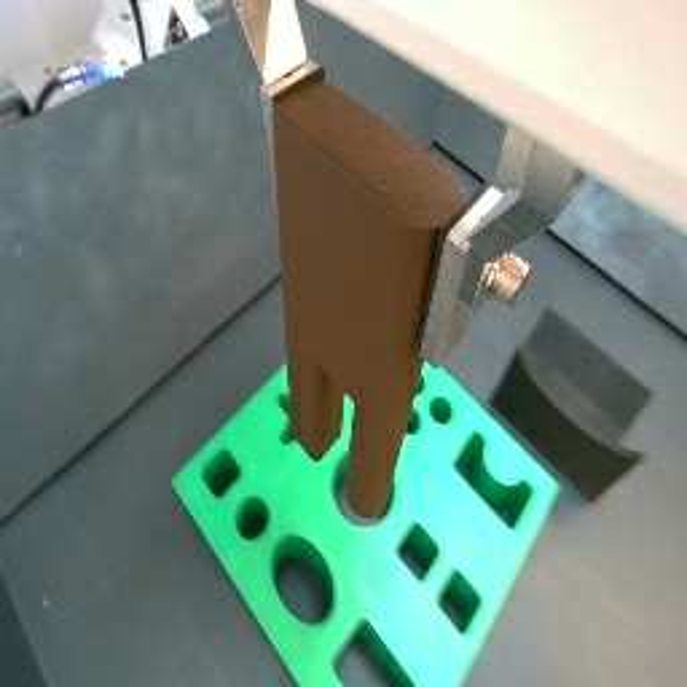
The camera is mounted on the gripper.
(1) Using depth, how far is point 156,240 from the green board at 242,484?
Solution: Approximately 19.6 cm
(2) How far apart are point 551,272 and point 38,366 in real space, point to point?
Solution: Approximately 57.2 cm
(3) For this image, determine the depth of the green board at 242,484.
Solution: Approximately 34.1 cm
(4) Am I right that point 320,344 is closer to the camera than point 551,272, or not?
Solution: Yes
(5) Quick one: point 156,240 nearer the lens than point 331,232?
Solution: No
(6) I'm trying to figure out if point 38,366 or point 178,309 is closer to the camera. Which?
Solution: Point 38,366
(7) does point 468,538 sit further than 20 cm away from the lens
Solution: Yes
